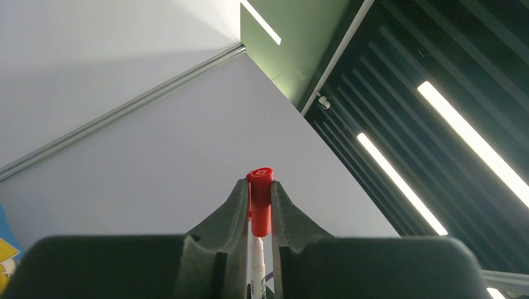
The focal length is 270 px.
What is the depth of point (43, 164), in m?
0.839
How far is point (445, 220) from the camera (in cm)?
239.9
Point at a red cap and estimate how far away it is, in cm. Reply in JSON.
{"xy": [259, 177], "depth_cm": 14.2}
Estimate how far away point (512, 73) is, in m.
1.424
